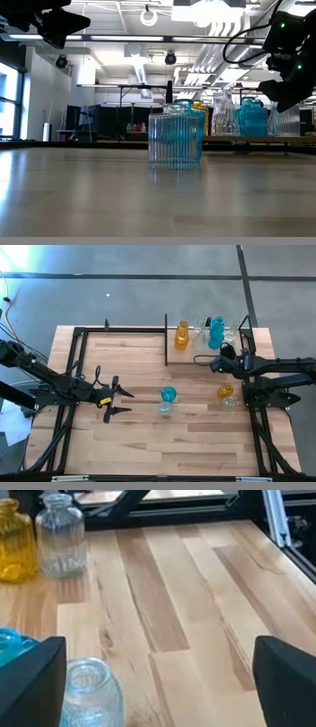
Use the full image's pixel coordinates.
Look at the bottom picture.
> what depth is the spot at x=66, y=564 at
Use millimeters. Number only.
535
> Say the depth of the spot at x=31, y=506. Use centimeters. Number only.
59.1
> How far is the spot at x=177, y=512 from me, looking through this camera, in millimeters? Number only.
680
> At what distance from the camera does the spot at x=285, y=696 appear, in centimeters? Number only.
9.1
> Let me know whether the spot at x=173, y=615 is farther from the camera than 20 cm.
Yep
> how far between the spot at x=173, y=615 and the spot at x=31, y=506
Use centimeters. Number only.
27.9
